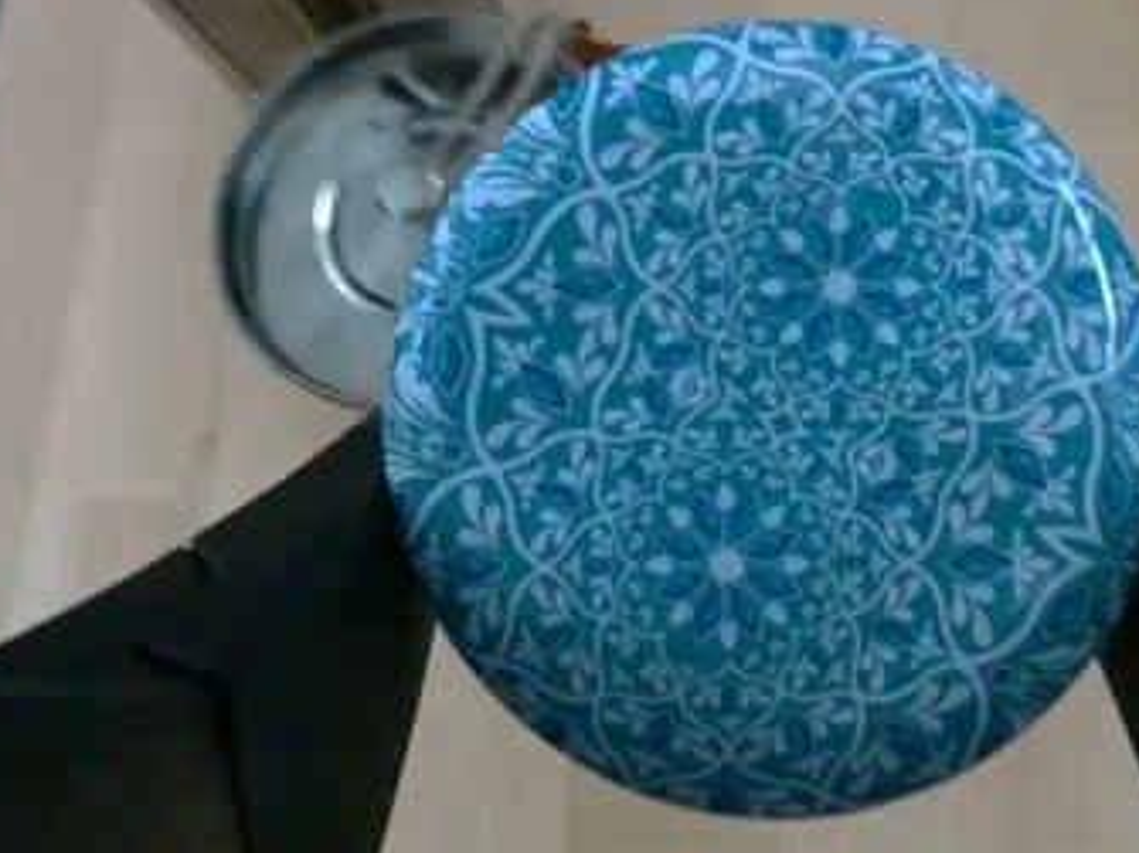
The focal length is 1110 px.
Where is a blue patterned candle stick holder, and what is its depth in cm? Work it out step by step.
Location: (776, 446)
Endpoints: (652, 797), (903, 46)
Span in pixels = √((903 − 652)² + (797 − 46)²) = 792 px
Physical span ≈ 6.0 cm
Distance from the camera = focal length × physical span ÷ span in pixels = 1110 × 6.0 ÷ 792 = 8.4 cm
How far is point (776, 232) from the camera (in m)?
0.081
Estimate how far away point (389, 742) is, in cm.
8.6
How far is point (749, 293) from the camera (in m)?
0.081
